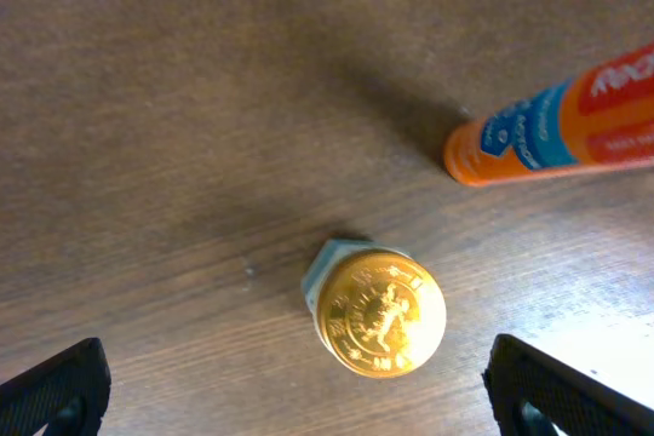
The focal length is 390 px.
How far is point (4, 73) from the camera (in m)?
0.16
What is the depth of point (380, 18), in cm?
17.2
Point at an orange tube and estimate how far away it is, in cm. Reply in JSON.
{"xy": [603, 122], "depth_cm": 9.0}
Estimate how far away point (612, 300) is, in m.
0.18
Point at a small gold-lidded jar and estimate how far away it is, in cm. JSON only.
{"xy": [374, 297], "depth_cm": 11.9}
